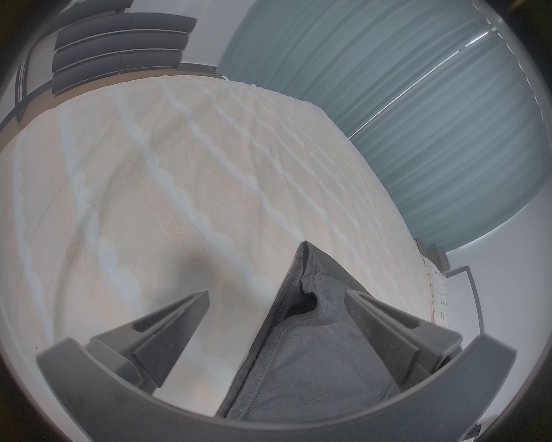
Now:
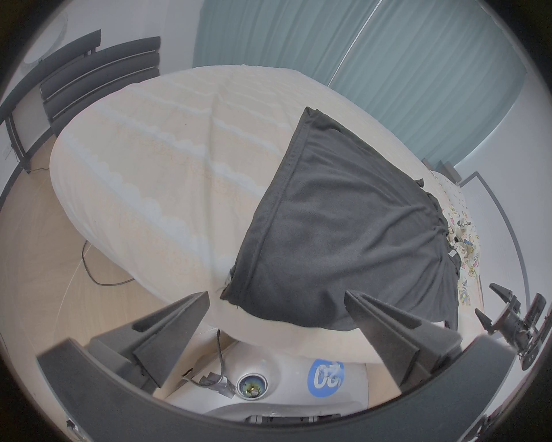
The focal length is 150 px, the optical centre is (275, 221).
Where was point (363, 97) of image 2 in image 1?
[381, 160]
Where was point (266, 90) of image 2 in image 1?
[246, 163]
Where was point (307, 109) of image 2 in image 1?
[306, 247]
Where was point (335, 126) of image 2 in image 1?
[340, 301]
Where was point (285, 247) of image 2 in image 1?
out of view
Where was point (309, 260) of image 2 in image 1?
out of view
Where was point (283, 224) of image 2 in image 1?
out of view
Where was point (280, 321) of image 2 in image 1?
out of view
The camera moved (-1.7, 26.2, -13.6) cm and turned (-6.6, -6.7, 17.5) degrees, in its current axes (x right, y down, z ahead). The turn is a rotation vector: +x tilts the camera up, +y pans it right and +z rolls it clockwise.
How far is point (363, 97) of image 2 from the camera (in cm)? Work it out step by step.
Same point in image 1: (381, 160)
Lens distortion: too large to triangulate
Estimated depth ≈ 101.9 cm
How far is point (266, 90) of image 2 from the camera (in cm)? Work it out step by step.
Same point in image 1: (246, 163)
Lens distortion: too large to triangulate
Estimated depth ≈ 31.9 cm
